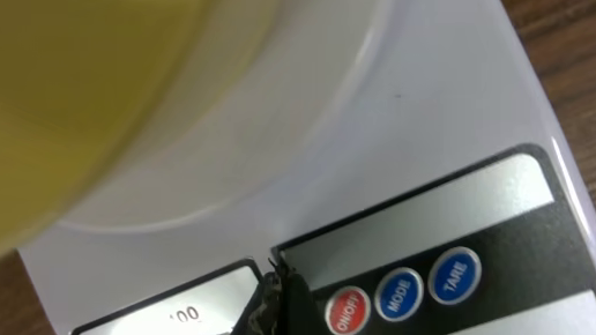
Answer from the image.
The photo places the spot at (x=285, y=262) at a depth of ten centimetres.
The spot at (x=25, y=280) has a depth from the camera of fifteen centimetres.
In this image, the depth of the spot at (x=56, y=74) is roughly nine centimetres.
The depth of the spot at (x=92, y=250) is eleven centimetres.
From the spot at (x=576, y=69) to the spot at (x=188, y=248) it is twelve centimetres.
